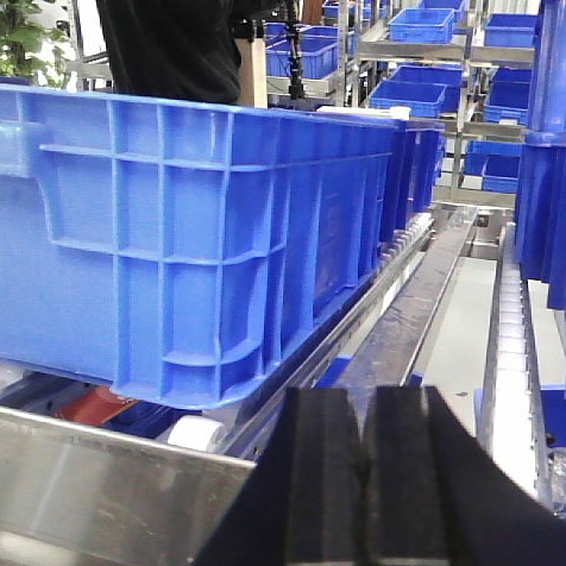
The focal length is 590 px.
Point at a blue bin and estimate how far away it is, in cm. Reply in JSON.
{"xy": [192, 238], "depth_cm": 30.2}
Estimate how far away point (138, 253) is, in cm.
30.6
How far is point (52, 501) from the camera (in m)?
0.274
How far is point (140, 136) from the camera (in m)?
0.289
